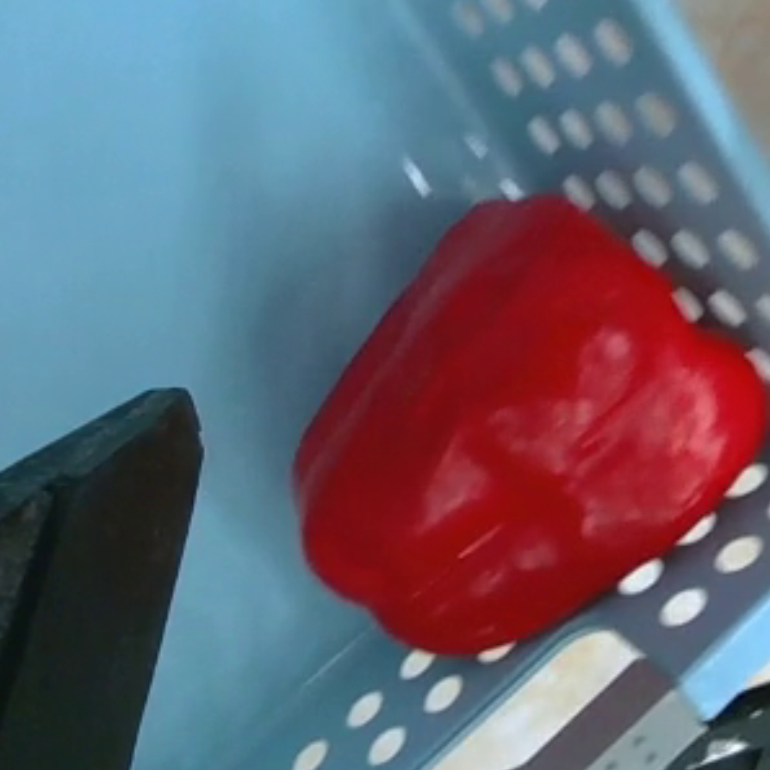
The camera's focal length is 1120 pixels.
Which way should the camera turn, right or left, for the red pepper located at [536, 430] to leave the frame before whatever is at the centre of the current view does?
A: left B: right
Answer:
A: left
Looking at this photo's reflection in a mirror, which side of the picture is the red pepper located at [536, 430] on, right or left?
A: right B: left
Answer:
B: left
